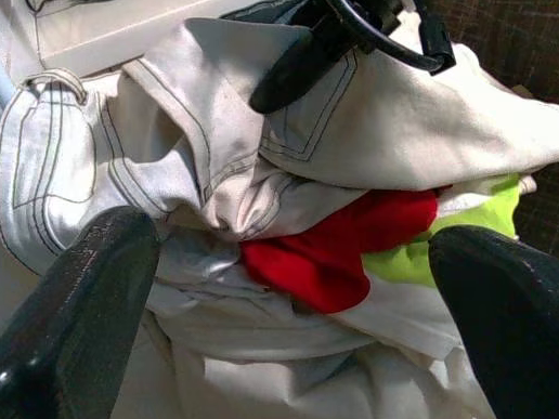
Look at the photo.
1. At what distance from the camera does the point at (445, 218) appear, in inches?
I'd estimate 12.4 in.
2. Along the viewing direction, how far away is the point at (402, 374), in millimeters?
It's 317 mm away.
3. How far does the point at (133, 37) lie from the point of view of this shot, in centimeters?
Around 59.1 cm.
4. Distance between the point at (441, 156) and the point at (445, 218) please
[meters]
~0.043 m
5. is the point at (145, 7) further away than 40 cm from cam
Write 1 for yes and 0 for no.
1
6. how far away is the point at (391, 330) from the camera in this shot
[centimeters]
30.5 cm, roughly.
